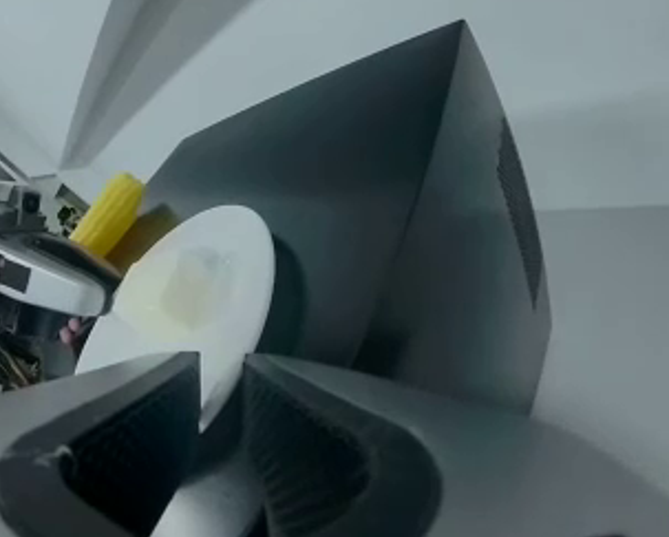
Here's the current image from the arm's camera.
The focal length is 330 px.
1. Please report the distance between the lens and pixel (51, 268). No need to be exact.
7 in.
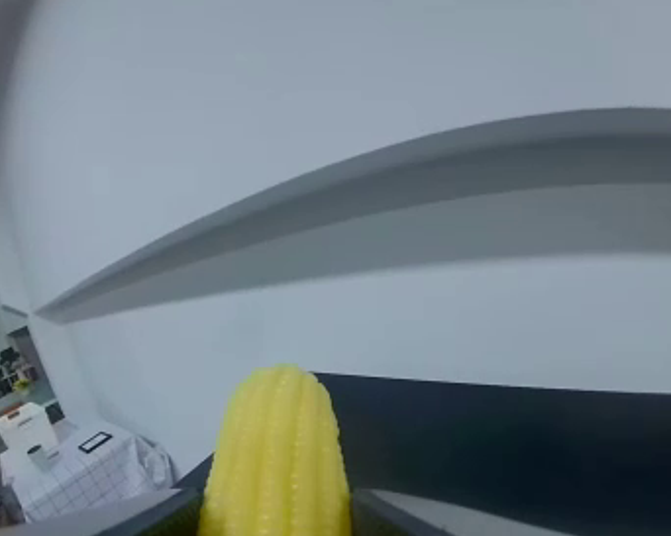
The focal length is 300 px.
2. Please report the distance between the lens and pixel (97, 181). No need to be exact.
23 in.
